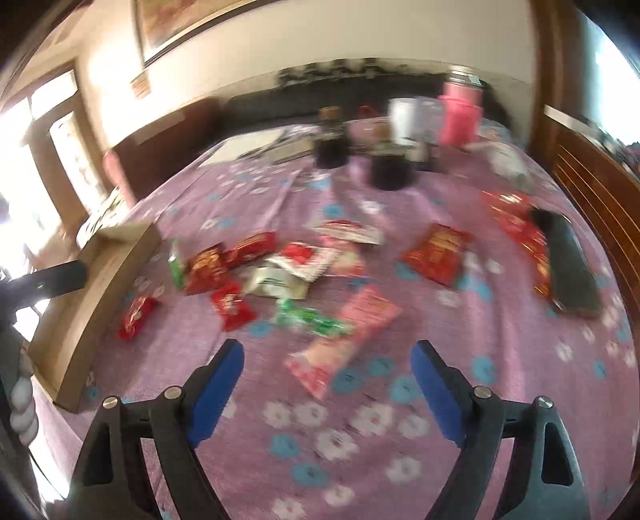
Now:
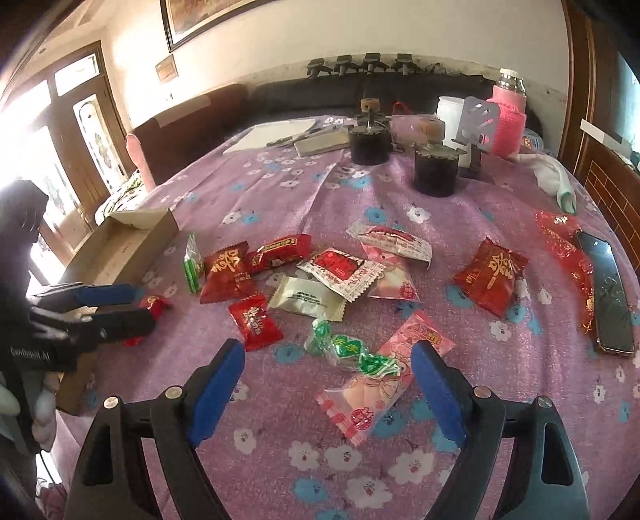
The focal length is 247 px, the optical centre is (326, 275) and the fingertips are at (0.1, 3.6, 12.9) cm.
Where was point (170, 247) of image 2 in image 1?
[156, 254]
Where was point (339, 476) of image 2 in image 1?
[309, 431]
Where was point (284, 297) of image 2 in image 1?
[255, 283]
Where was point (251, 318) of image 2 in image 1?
[229, 302]
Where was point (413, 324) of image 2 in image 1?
[365, 295]
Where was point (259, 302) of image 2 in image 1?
[235, 290]
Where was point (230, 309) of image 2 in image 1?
[211, 297]
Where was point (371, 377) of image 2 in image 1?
[327, 338]
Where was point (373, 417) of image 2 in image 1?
[332, 372]
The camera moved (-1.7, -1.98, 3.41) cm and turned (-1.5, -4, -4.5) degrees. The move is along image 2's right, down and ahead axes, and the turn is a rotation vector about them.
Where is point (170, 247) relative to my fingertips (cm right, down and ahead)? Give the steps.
In image 1: (156, 254)
Lens distortion: too large to triangulate
Depth: about 28.0 cm
Right of the camera: about -20.8 cm
Down from the camera: about -3.8 cm
From the fingertips = (right, down, depth) - fingertips = (-20.8, -3.8, 28.0) - (0.1, 3.6, 12.9) = (-20.9, -7.4, 15.1) cm
Is that point where the fingertips would close? no
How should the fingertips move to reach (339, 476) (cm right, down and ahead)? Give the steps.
In image 1: (309, 431)
Lens distortion: too large to triangulate
Depth: about 10.9 cm
Right of the camera: about 0.8 cm
Down from the camera: about 11.8 cm
From the fingertips = (right, down, depth) - fingertips = (0.8, 11.8, 10.9) - (0.1, 3.6, 12.9) = (0.7, 8.2, -2.0) cm
Is that point where the fingertips would close? no
